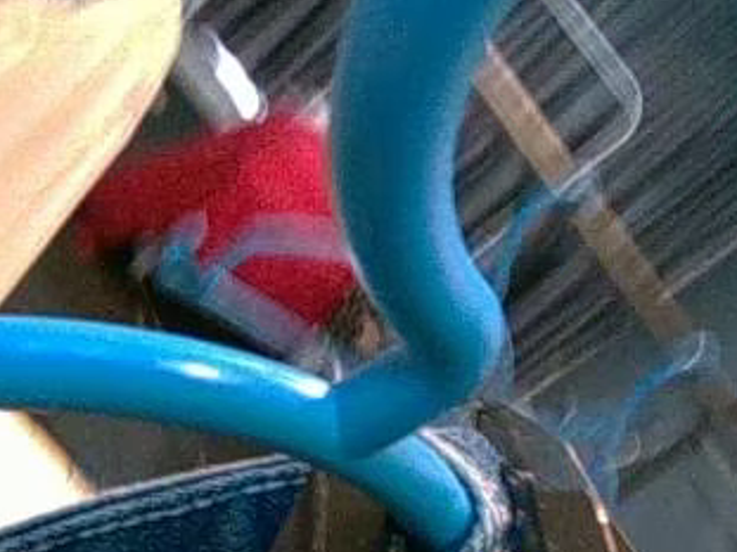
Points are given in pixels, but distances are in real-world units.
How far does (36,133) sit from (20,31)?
6.3cm

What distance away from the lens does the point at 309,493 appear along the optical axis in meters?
0.078

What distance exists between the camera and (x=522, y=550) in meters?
0.077

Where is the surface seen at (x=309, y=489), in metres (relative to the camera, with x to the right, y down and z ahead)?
(-0.005, 0.018, 0.078)

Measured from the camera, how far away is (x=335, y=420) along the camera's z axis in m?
0.070

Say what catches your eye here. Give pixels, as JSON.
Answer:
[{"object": "hanger", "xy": [50, 375]}]

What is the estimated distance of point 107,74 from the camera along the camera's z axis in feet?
1.794

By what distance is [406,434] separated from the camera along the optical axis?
71 millimetres

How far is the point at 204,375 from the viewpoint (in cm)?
6.7

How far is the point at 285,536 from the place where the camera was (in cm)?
7.6

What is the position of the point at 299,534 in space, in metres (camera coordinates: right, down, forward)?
(-0.005, 0.021, 0.075)

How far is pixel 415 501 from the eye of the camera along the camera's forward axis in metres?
0.074

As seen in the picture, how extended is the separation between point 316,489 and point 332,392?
11 mm
